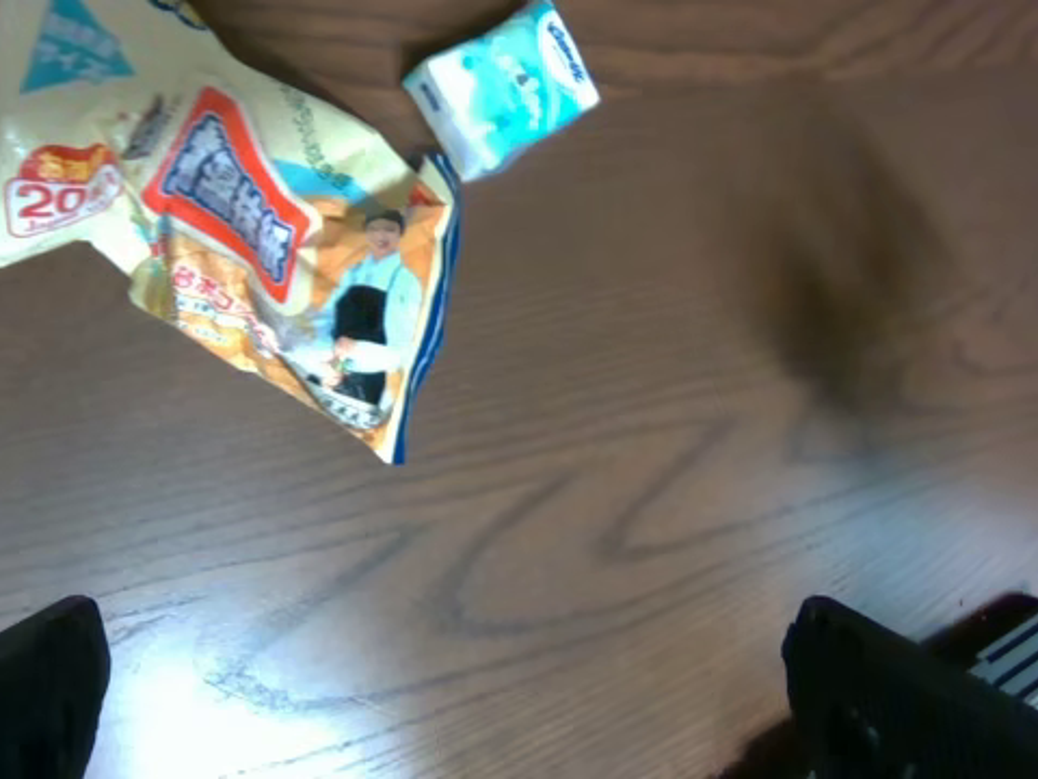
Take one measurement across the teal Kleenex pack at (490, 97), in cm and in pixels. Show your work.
Real size ~ 7.3 cm
Edges: (435, 131), (575, 45)
Size in the image = sqrt((575 - 435)**2 + (131 - 45)**2) = 164 px
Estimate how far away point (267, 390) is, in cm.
28.6
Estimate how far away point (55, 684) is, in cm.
8.6
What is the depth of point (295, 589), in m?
0.294
